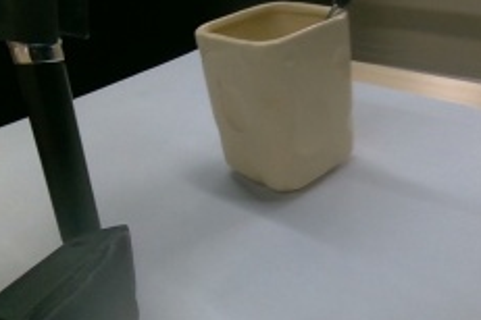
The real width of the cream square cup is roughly 0.10 m.
